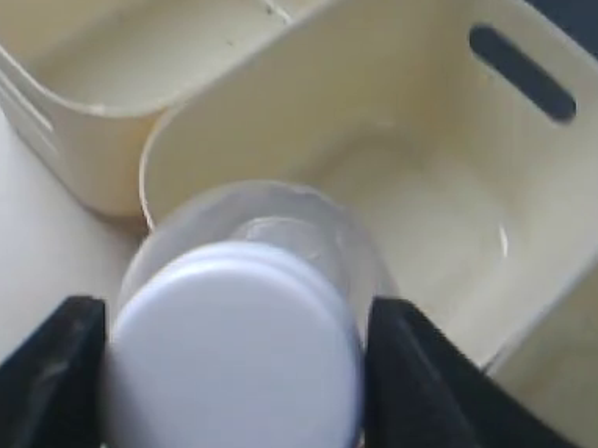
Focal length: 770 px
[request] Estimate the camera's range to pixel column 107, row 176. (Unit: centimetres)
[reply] Looks like 41.7 centimetres.
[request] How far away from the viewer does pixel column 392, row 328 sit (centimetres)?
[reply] Around 10.8 centimetres.
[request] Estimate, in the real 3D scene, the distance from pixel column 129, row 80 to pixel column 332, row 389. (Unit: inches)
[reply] The distance is about 18.0 inches.
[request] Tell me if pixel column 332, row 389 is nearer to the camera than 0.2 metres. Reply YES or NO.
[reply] YES
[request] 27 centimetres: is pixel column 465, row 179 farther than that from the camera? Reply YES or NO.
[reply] YES
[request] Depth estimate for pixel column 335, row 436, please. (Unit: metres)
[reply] It's about 0.107 metres away.
